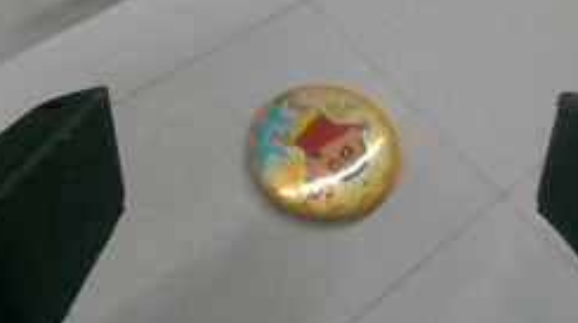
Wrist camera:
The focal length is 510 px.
What's the minimum gripper opening that fits around the round badge?
A) 8 centimeters B) 4 centimeters

B) 4 centimeters

distance camera the round badge
A) 24 centimeters B) 15 centimeters

B) 15 centimeters

